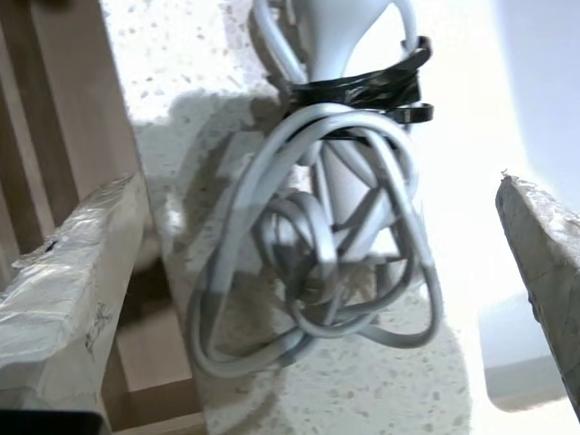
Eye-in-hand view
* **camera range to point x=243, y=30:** 18.5 cm
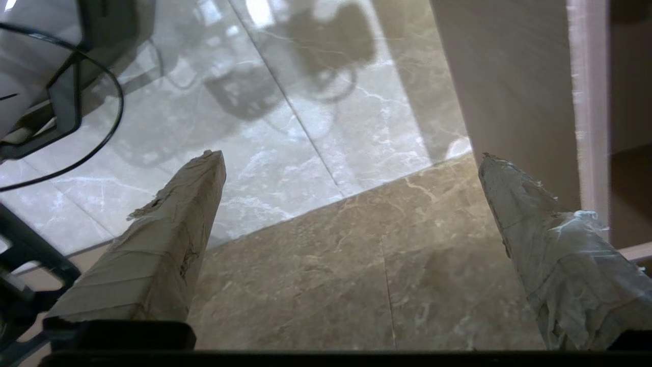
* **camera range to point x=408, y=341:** 40.0 cm
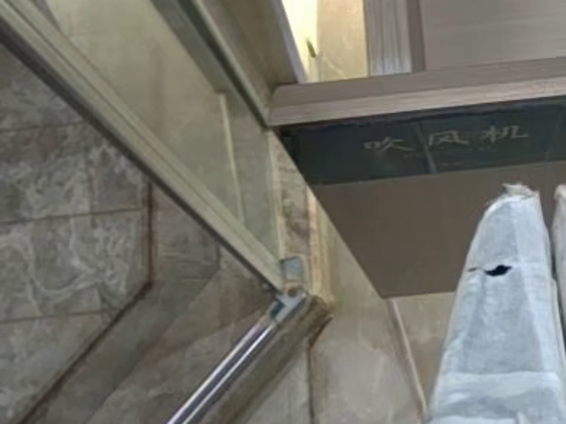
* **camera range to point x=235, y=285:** 56.9 cm
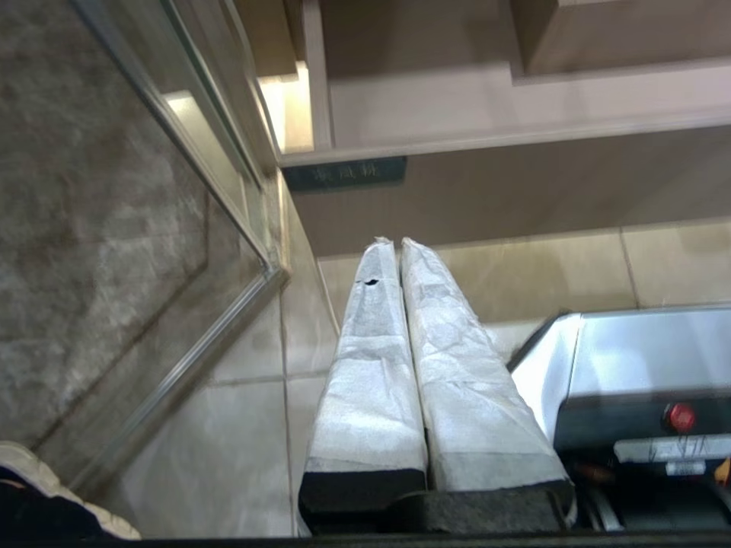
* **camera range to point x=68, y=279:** 60.8 cm
